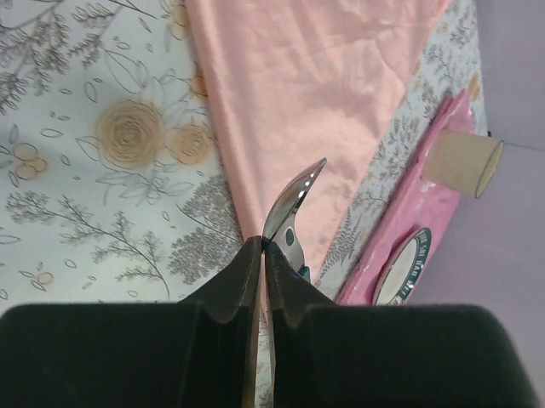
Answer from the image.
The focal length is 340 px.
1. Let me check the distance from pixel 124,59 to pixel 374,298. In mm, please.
Approximately 511 millimetres.
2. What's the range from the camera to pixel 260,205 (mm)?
Approximately 287 millimetres.
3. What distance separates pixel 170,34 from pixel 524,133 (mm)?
Approximately 796 millimetres.
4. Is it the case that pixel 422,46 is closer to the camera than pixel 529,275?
Yep.
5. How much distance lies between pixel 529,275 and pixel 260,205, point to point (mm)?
Approximately 687 millimetres.
